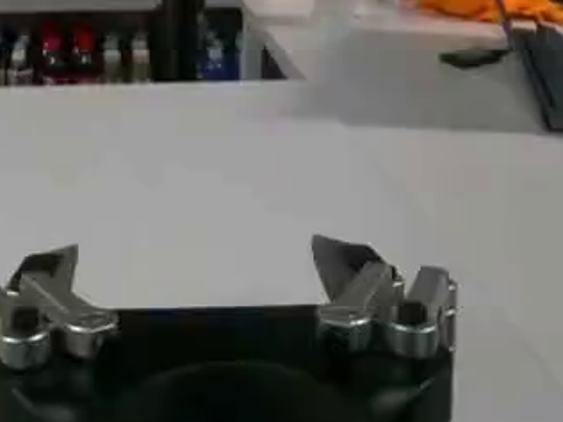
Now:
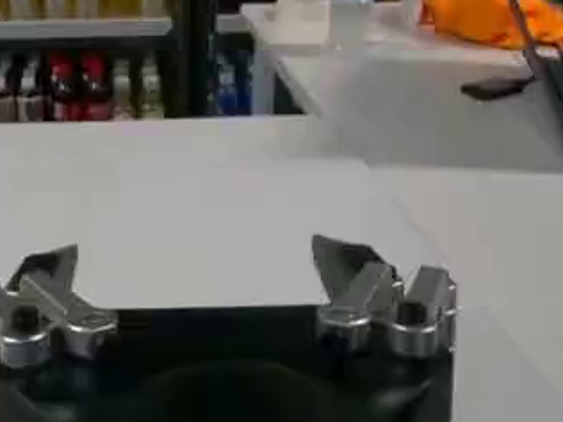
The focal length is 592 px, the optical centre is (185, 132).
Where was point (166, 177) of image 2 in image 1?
[152, 135]
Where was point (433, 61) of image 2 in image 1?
[416, 33]
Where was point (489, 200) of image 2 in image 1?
[460, 157]
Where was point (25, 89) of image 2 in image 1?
[16, 63]
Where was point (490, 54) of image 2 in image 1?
[471, 27]
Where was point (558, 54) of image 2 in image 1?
[535, 26]
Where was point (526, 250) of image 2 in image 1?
[491, 200]
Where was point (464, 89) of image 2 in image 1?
[443, 58]
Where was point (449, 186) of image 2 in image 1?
[423, 144]
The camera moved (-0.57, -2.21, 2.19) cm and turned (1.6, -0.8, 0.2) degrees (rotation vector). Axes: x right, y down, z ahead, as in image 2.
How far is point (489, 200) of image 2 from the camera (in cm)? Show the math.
Match in image 1: (460, 157)
Lens distortion: small
Without the rotation = (460, 157) rotated by (-1.6, 0.8, -0.2) degrees = (471, 173)
Shift in y = 173 − 200 = -27 px
Pixels from centre = 173 − 132 = 41 px
Depth = (focal length × move down − pixels from centre × move ahead) ÷ shift = (592 × (-2.21) − 41 × 2.19) ÷ (-27) = (-1308.32 − 89.79) ÷ (-27) = -1398.11 ÷ (-27) = 51.8 cm
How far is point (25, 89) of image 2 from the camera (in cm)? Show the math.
Match in image 1: (16, 63)
Lens distortion: small
Without the rotation = (16, 63) rotated by (-1.6, 0.8, -0.2) degrees = (25, 81)
Shift in y = 81 − 89 = -8 px, too small to triangulate
Depth ≈ 137.3 cm
